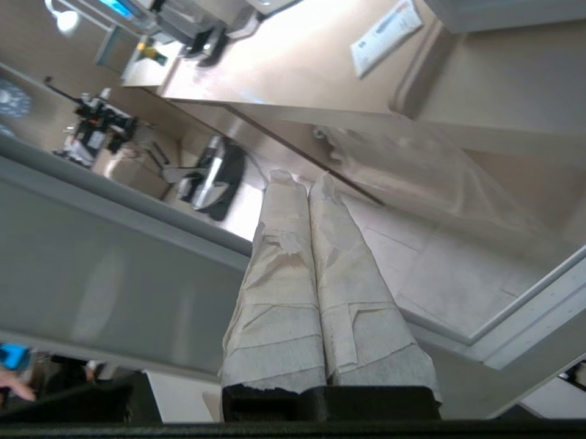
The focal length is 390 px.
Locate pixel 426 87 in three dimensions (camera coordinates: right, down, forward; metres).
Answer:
(0.180, -0.178, 0.545)

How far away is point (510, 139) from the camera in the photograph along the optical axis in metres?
0.453

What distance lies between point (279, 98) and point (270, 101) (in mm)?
47

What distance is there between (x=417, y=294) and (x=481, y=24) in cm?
120.7

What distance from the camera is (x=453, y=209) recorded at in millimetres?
1037

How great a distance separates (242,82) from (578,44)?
93.6cm

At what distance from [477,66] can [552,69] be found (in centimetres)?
9.6

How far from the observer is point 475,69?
0.500 m

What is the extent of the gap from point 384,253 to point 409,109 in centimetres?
124.0

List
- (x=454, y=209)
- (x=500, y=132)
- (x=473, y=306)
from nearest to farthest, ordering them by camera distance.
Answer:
(x=500, y=132), (x=454, y=209), (x=473, y=306)

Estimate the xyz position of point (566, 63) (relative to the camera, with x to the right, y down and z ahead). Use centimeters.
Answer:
(27.2, -15.6, 40.9)

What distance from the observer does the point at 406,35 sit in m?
0.628

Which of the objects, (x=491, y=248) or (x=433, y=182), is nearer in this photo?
(x=433, y=182)

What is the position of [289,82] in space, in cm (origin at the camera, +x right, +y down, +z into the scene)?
(-1.1, -31.9, 92.5)

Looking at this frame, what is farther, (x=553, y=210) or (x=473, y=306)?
(x=473, y=306)

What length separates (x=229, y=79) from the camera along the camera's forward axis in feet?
4.249

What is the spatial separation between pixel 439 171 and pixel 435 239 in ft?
2.059

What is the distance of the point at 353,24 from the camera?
2.600ft

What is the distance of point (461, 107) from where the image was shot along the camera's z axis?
0.496 metres

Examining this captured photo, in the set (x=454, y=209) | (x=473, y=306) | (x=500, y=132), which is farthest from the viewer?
(x=473, y=306)

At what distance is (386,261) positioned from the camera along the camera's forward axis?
1.701 metres

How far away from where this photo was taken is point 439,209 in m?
1.081

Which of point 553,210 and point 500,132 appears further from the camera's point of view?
point 553,210
